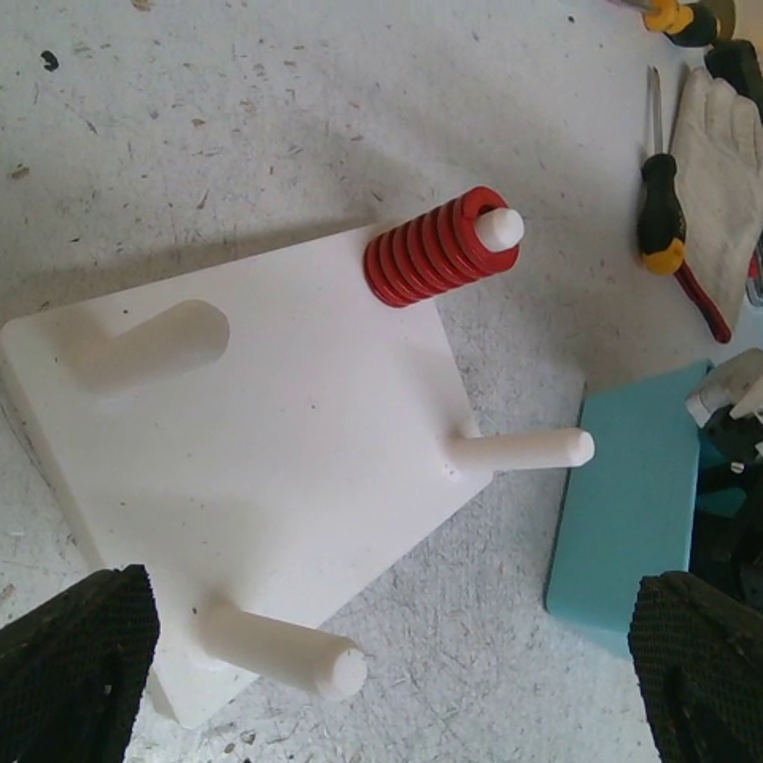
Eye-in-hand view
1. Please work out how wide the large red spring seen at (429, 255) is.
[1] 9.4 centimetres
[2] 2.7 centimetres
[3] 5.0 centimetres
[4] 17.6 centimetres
2
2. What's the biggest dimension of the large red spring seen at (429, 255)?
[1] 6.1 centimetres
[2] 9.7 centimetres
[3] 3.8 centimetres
1
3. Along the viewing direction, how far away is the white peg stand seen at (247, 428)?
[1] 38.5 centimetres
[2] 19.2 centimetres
2
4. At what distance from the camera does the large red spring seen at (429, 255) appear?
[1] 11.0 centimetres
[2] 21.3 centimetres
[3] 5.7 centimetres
2
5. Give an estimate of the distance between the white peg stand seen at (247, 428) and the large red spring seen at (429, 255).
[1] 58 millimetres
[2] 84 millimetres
2
